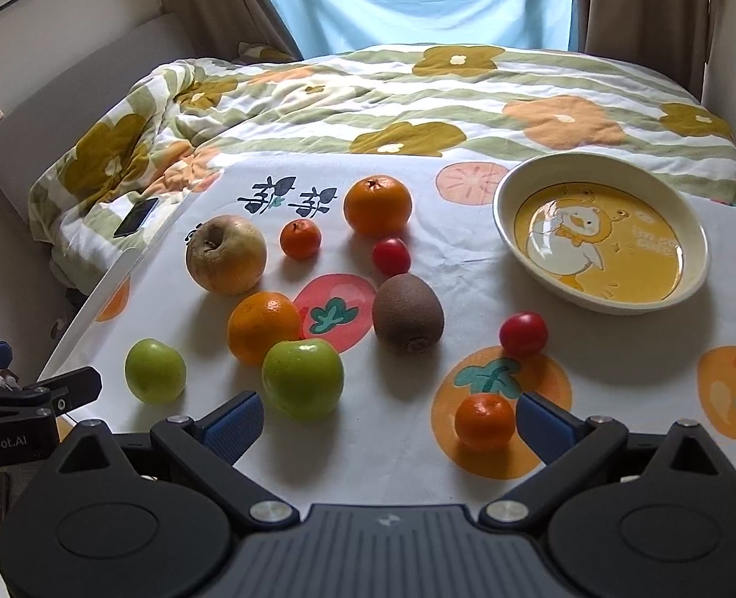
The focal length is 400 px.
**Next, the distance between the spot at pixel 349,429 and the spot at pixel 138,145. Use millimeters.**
1074 millimeters.

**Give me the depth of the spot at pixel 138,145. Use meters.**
0.945 meters.

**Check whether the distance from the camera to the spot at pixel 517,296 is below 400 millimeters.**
Yes.

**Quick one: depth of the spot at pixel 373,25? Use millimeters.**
1405 millimeters.

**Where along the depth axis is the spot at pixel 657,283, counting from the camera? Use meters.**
0.267 meters.

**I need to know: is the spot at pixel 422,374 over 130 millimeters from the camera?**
Yes.

